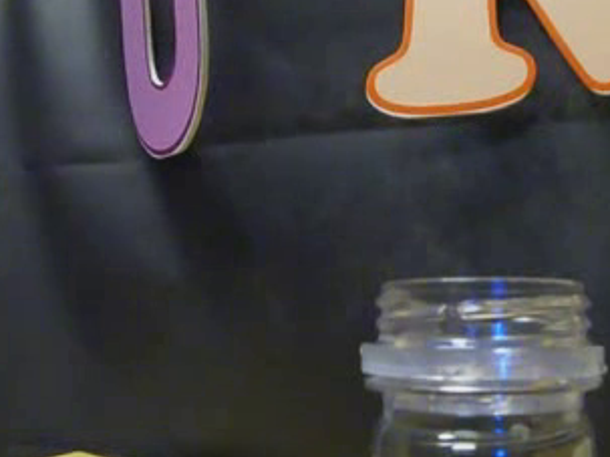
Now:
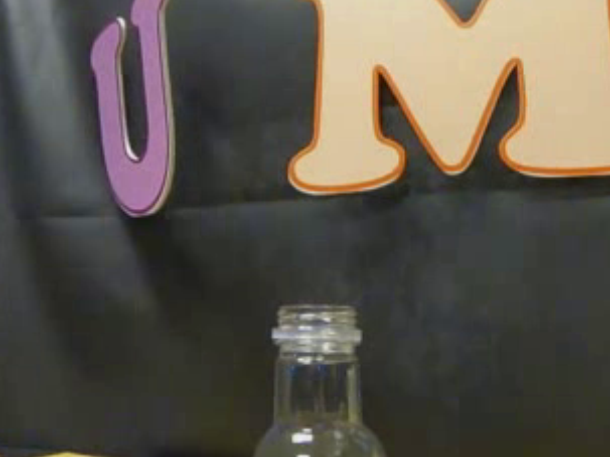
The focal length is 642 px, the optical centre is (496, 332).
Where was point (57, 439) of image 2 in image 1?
[63, 434]
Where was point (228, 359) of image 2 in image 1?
[278, 335]
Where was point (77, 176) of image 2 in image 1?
[96, 115]
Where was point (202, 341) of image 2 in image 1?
[245, 313]
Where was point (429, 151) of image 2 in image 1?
[571, 63]
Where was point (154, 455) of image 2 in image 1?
out of view
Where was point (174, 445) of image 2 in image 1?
[207, 446]
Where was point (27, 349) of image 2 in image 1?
[27, 327]
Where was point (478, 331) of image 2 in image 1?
out of view
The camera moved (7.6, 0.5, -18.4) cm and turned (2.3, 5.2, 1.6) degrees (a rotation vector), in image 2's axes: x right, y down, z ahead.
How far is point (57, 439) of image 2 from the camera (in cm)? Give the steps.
In image 1: (63, 434)
Lens distortion: too large to triangulate
Depth by eye ≈ 70.7 cm
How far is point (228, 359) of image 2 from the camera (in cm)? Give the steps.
In image 1: (278, 335)
Lens distortion: too large to triangulate
Depth by eye ≈ 70.0 cm
